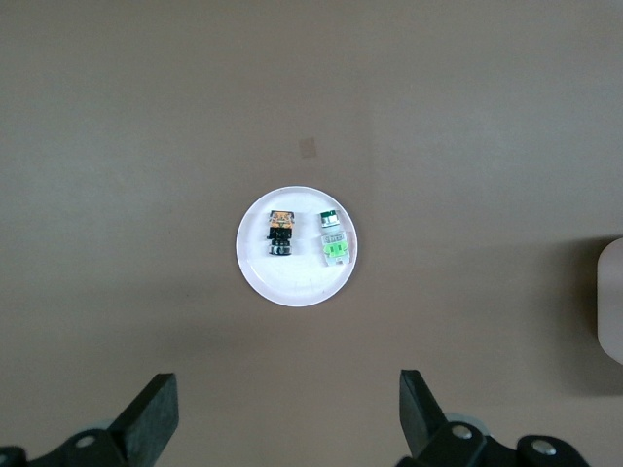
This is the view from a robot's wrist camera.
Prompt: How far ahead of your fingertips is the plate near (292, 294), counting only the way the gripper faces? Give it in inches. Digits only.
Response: 16.8

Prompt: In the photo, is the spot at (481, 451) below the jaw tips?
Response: yes

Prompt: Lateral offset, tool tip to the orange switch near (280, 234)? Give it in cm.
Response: 4.1 to the left

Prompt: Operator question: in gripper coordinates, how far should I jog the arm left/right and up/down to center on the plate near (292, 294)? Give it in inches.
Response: 1.0 to the left, 2.5 down

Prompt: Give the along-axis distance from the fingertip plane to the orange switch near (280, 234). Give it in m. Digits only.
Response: 0.407

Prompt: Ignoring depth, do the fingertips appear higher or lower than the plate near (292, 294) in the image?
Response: lower

